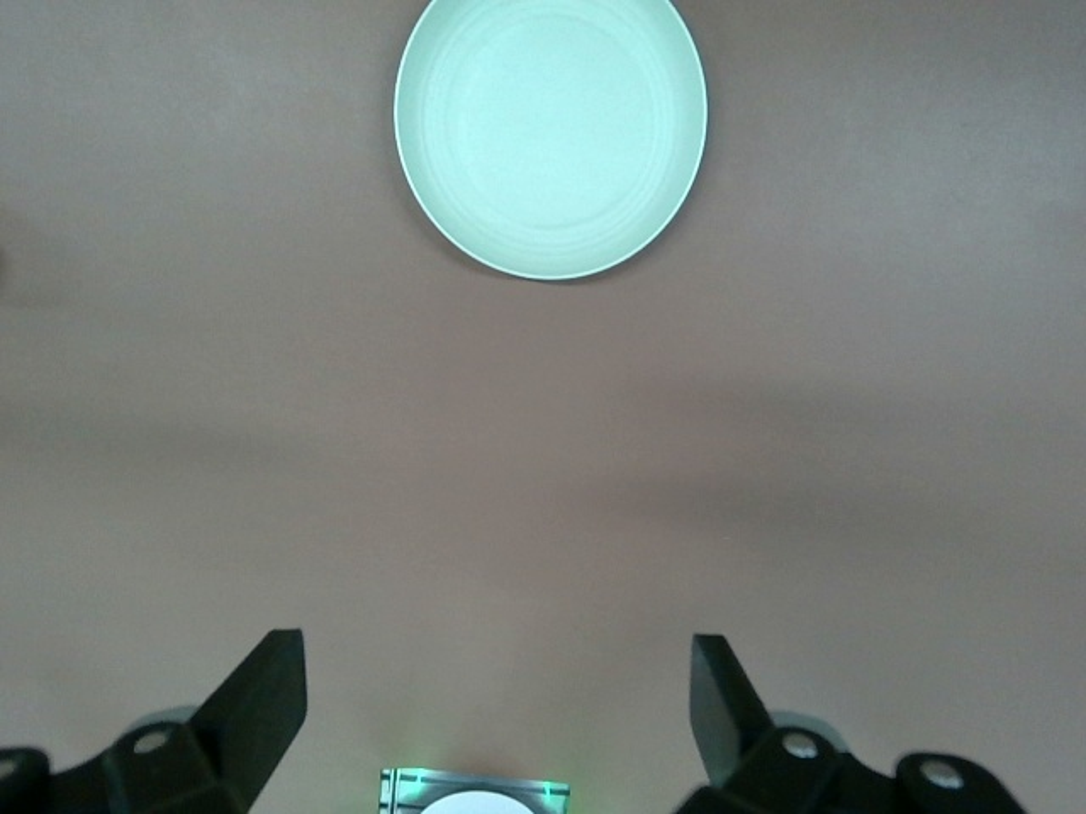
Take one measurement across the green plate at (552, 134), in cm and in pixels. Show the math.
Physical size: about 22.5 cm
Opposite edges: (396, 140), (705, 140)
Size in the image = 705 - 396 = 309 px
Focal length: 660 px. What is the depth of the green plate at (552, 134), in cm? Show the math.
Depth = focal length * physical size / size in the image = 660 * 22.5 / 309 = 48.1 cm
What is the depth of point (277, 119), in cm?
49.1
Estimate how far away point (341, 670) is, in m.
0.632
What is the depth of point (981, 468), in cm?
57.5
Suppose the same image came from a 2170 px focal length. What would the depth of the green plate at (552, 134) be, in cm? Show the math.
Depth = focal length * physical size / size in the image = 2170 * 22.5 / 309 = 158.0 cm
